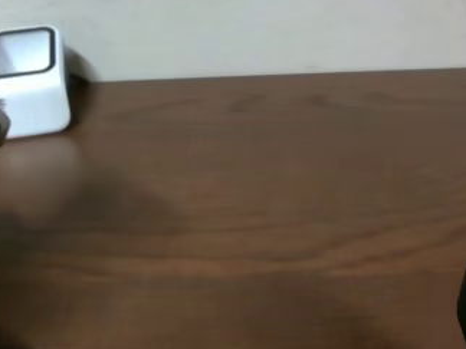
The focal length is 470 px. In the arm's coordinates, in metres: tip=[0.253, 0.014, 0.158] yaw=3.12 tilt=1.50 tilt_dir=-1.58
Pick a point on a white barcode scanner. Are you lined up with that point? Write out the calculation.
White barcode scanner: at (23, 81)
Going straight down, the gripper lands: below the image
Error right in the image ≈ -0.204 m
Error up in the image ≈ 0.374 m
Image right, in the arm's axes = (cos(yaw), sin(yaw)) = (cos(3.12), sin(3.12)) = (-1.000, 0.022)
Image up, in the arm's axes = (-sin(yaw), cos(yaw)) = (-0.022, -1.000)
Move = error right × image right + error up × image up = -0.204 × (-1.000, 0.022) + 0.374 × (-0.022, -1.000) = (0.196, -0.378) m
Target = tip + move = (0.253, 0.014) + (0.196, -0.378) = (0.449, -0.364) m
Length of the move = √(0.196² + (-0.378)²) = 0.426 m
Lined up (within 0.02 m)? 0.426 ≥ 0.02, so no
